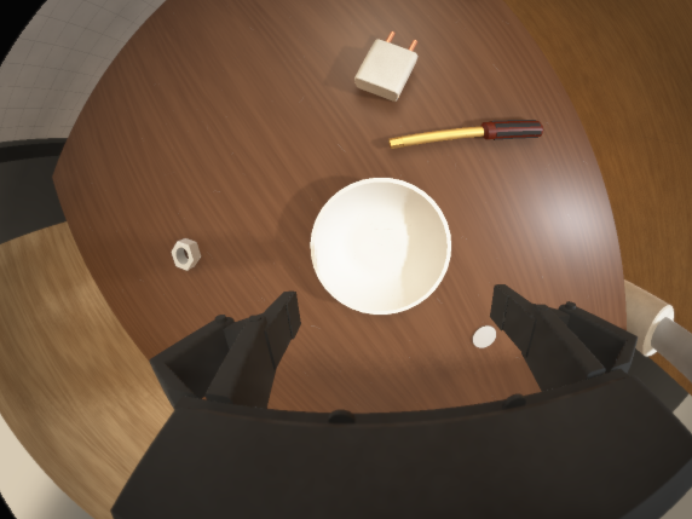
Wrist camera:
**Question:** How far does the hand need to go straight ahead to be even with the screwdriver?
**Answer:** Counting only the direction the gripper points, the screwdriver is ahead of the jaw tips by 9.2cm.

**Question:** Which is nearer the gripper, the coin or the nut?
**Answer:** Among the nut and the coin, the end effector's fingertips are closer to the coin.

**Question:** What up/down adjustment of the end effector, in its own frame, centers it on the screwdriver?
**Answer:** According to the wrist camera, the screwdriver sits relative to the claw's center line at 10.2cm up.

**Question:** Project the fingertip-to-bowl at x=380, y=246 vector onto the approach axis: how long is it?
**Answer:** The approach-axis offset between the TCP and the bowl is 10.1cm.

